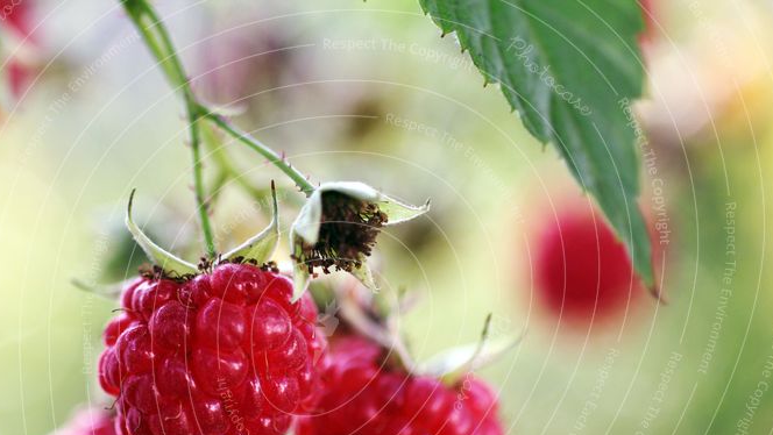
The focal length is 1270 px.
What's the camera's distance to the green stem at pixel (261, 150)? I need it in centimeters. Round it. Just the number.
10
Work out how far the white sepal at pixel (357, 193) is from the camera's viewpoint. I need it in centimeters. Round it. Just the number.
9
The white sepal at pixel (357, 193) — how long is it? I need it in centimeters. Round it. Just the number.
1
